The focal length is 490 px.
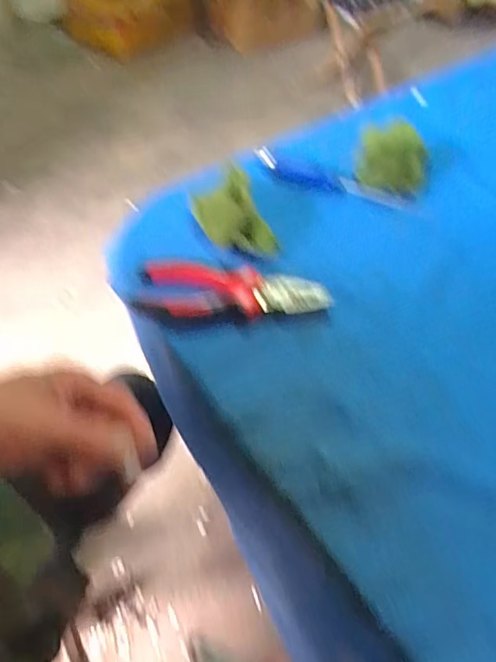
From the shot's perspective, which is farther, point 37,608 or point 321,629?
point 37,608

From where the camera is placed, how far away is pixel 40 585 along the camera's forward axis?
0.451 meters

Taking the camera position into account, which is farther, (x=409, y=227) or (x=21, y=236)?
(x=21, y=236)

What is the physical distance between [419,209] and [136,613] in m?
0.781

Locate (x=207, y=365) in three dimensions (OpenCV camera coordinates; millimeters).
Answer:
(-31, 26, 374)

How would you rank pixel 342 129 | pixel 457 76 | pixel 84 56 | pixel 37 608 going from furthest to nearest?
pixel 84 56, pixel 457 76, pixel 342 129, pixel 37 608

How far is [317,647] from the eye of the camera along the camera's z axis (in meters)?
0.381

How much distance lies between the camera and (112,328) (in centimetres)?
140.4

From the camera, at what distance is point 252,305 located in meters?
0.398

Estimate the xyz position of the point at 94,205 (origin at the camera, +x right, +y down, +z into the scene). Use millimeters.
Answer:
(-431, -353, 1371)

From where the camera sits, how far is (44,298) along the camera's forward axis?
1.333 meters

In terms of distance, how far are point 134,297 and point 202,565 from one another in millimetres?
665

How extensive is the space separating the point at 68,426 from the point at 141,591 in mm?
662

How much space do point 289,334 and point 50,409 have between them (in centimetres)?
18.4

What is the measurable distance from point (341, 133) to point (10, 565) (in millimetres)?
544

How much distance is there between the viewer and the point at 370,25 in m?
1.551

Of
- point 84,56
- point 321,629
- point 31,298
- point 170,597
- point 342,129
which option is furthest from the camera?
point 84,56

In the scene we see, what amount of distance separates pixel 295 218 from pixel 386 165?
0.385ft

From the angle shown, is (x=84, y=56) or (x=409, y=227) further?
(x=84, y=56)

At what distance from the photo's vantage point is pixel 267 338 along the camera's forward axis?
388 millimetres

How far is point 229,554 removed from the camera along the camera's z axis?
2.956ft

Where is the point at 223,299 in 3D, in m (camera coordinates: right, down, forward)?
(-0.020, -0.026, 0.396)

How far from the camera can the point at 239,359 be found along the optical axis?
0.377 meters
